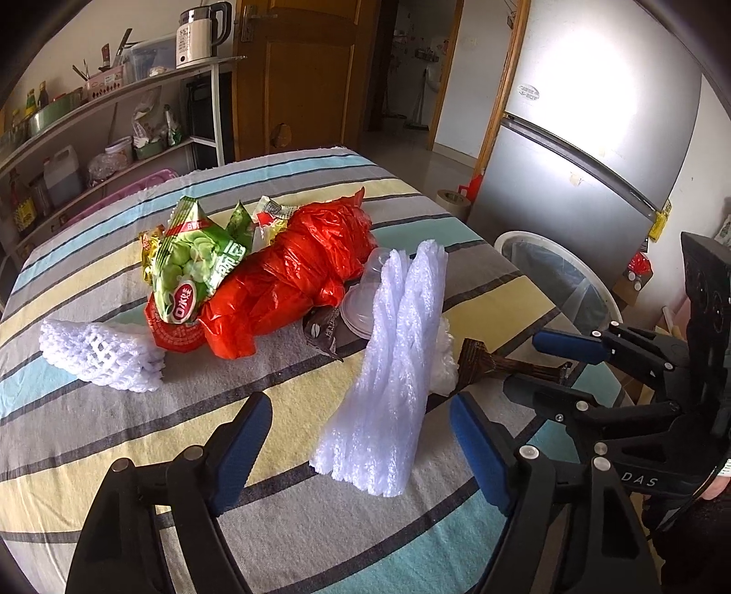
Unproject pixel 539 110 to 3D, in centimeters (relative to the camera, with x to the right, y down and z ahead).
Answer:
(42.5, -50.1, 43.0)

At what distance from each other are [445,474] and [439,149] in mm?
2693

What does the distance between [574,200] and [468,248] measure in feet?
1.76

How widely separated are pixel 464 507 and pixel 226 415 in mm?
129

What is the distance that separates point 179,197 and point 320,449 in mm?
332

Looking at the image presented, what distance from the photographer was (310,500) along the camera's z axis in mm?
107

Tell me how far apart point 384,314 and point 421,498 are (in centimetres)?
9.0

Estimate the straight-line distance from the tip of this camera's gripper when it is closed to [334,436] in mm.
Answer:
32

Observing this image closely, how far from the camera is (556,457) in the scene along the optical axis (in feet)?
0.41

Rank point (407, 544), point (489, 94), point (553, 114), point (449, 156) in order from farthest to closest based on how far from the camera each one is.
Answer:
point (449, 156) → point (489, 94) → point (553, 114) → point (407, 544)

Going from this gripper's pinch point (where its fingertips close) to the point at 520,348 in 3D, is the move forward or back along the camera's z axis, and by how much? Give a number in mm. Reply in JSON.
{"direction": "forward", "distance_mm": 47}

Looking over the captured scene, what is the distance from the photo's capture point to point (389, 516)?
10.6 cm

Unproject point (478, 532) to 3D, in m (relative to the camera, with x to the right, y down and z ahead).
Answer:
(0.057, 0.105, 0.100)

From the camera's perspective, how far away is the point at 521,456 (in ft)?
0.22

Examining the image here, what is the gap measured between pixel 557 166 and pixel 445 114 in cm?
202.0

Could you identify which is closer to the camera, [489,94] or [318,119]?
[318,119]

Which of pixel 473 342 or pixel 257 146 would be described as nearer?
pixel 473 342

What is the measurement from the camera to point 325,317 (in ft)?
0.52

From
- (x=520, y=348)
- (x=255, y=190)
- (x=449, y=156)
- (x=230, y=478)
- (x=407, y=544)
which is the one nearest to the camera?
(x=230, y=478)

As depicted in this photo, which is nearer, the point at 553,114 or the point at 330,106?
the point at 553,114

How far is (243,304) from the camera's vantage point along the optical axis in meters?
0.12

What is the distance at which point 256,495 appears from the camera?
104 mm

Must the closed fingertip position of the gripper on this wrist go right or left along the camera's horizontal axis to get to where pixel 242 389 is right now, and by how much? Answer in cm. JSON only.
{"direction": "left", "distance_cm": 6.4}

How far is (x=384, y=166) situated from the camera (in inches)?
67.60

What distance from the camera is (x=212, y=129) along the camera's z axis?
80.8 centimetres

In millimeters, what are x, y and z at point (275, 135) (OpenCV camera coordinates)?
(-386, -815, 1007)

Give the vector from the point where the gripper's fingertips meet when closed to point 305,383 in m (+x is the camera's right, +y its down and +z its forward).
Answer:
(-0.030, -0.001, 0.015)
